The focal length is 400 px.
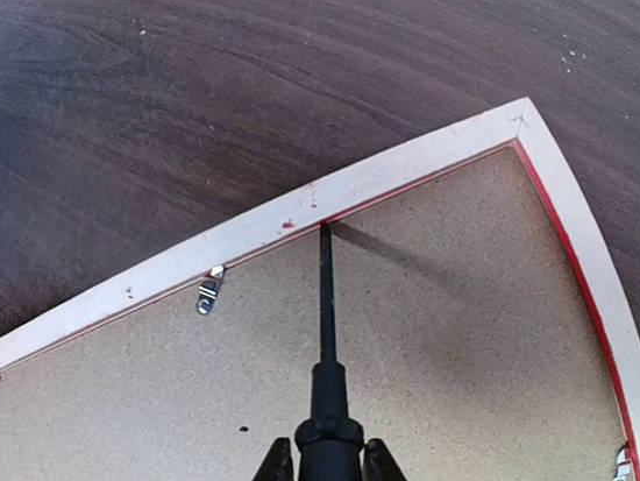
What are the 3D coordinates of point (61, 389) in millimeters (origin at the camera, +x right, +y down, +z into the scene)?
(-135, 77, 164)

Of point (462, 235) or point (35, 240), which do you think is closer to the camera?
point (462, 235)

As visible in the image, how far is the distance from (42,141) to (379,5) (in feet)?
0.717

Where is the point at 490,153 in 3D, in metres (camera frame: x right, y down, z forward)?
(0.071, -0.037, 0.153)

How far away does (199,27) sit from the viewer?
198 millimetres

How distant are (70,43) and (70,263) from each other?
6.27 inches

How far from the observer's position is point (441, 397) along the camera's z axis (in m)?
0.140

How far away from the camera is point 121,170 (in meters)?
0.189

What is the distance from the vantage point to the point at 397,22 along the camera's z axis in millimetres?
180

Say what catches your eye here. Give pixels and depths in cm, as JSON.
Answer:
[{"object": "black-shafted screwdriver", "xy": [325, 319], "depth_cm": 12.3}, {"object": "backing board", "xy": [467, 377], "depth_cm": 14.0}]

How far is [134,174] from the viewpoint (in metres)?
0.187

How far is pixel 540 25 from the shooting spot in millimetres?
169

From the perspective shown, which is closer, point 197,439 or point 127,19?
point 197,439

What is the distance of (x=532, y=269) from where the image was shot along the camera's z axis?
14.4 centimetres

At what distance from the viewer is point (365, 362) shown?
0.147m

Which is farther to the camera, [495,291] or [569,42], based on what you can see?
[569,42]

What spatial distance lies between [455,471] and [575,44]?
218 mm

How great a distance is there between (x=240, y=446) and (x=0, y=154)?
250mm
